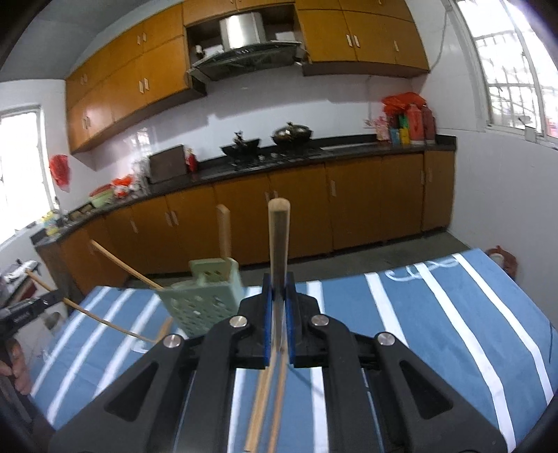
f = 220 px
What distance is the point at [446, 272] from the camera at (metres)? Reply in plain English.
About 0.38 m.
Please determine whether the point at [163, 176] is closer to the camera than the point at [183, 353].
no
need distance the point at [256, 117] to the point at [402, 101]
Give it in metres. Reply in plain English.
Just about 1.33 m.
What's the camera depth reading for the point at [256, 117] (metres)? Reply in plain English.
1.71 m.
how far away is the point at [402, 101] from the camera in this shot
Give it in metres. Reply in plain English.
The depth is 1.43 m.
If you measured straight from the point at [446, 272] to the point at [183, 353] with a ruler, what would you get (metres)? Reply in plain English.
I get 0.53 m.
